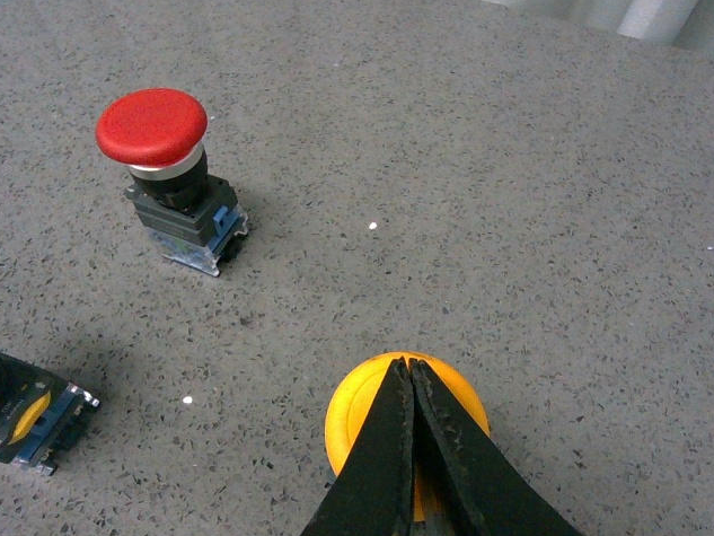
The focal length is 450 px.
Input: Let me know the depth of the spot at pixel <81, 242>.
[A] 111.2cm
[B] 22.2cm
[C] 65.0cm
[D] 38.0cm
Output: [B]
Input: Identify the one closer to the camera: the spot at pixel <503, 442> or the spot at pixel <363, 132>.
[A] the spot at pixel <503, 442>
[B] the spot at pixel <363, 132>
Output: [A]
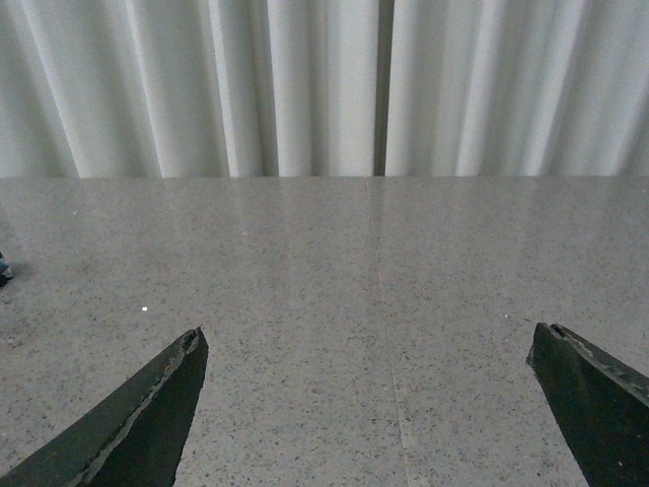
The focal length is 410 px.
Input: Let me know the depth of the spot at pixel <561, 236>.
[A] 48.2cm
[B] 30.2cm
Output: [A]
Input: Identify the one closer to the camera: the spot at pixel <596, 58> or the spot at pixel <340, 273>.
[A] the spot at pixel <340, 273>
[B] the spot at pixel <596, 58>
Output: [A]
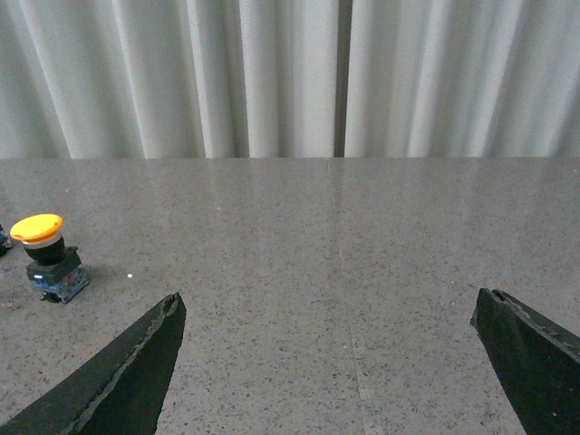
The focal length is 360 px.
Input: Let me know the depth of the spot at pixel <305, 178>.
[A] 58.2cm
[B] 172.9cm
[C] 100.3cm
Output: [A]
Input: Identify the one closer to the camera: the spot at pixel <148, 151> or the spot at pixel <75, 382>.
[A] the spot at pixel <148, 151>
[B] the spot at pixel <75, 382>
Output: [B]
